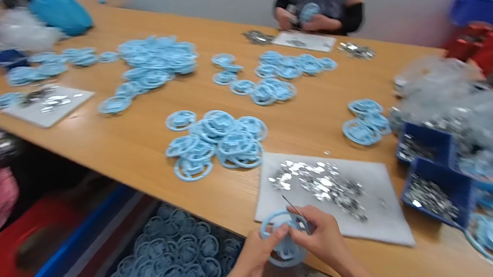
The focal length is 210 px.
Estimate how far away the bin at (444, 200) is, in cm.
48.1
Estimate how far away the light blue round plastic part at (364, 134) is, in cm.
66.3
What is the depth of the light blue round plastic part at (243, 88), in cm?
85.2
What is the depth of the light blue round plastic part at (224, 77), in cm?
91.4
